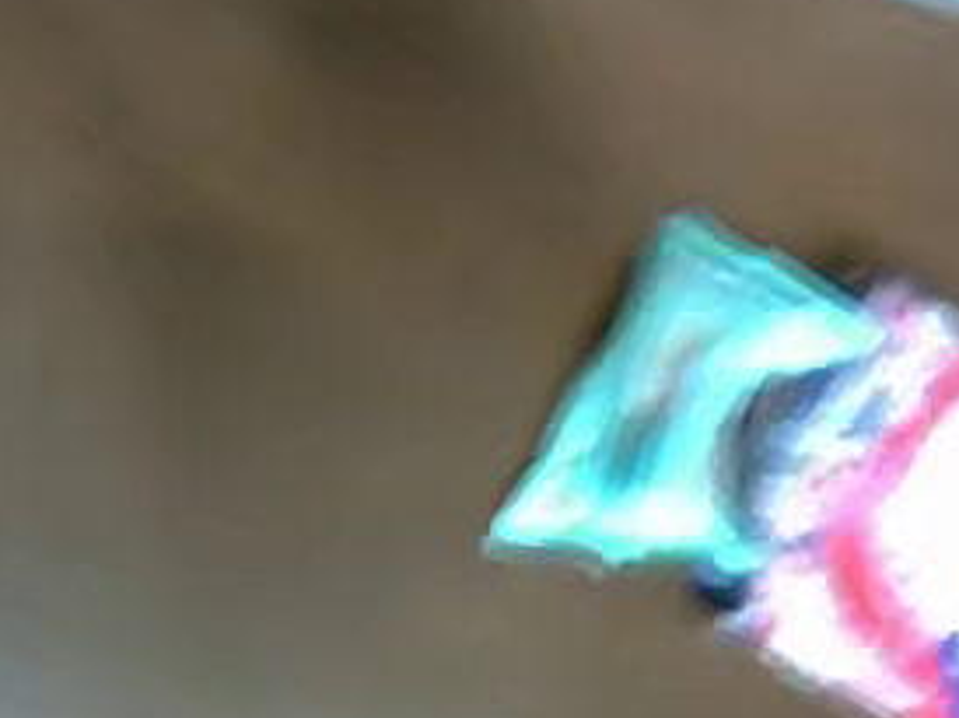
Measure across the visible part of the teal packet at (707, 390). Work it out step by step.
Real size: about 11.4 cm
Opposite edges: (614, 565), (779, 256)
Size in the image = sqrt((779 - 614)^2 + (565 - 256)^2) = 350 px
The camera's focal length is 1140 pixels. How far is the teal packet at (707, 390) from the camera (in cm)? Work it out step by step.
Distance from the camera = focal length * real size / size in the image = 1140 * 11.4 / 350 = 37.1 cm
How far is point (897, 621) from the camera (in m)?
0.353
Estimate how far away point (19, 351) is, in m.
0.329
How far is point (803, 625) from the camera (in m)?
0.348
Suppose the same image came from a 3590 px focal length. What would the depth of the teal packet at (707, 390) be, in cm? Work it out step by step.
Distance from the camera = focal length * real size / size in the image = 3590 * 11.4 / 350 = 116.9 cm
